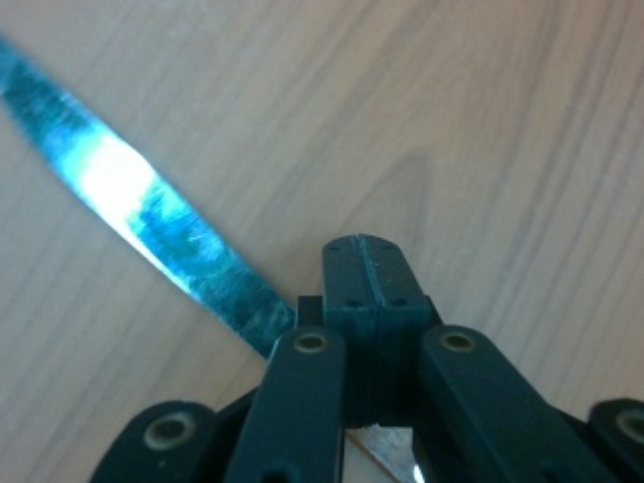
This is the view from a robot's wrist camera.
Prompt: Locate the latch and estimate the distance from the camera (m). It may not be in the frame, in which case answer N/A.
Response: N/A

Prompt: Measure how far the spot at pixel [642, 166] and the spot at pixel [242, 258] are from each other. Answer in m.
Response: 0.127 meters

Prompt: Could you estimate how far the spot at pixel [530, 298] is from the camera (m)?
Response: 0.127 meters

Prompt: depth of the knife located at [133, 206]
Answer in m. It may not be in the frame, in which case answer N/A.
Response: 0.110 meters

